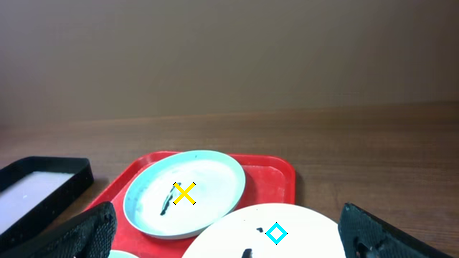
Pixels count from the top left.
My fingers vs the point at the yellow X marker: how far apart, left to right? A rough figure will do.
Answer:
Left 3 inches.
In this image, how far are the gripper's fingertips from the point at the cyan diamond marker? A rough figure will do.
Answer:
8 inches.
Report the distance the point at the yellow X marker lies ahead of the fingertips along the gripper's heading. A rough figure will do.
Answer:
9 inches.
